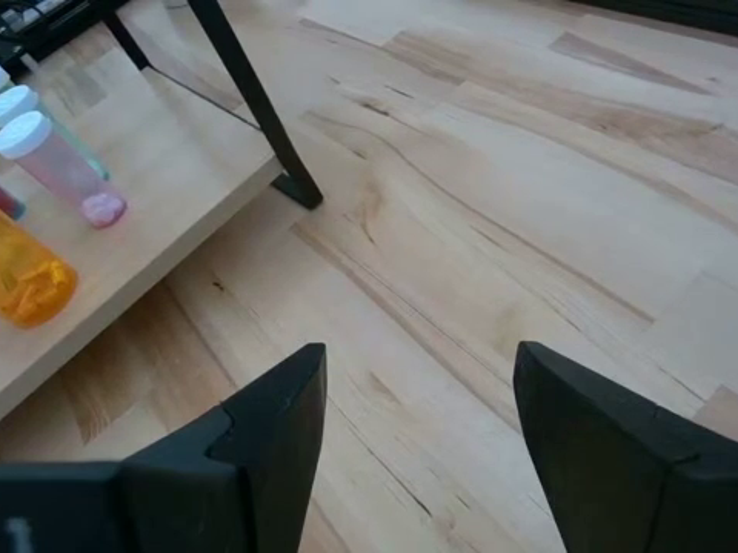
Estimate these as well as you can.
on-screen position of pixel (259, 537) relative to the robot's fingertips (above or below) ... Below
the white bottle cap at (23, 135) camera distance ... 0.236 m
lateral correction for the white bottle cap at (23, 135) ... Left by 0.176 m
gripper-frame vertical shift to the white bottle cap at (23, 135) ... Up by 0.036 m
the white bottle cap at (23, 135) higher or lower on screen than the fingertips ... Higher
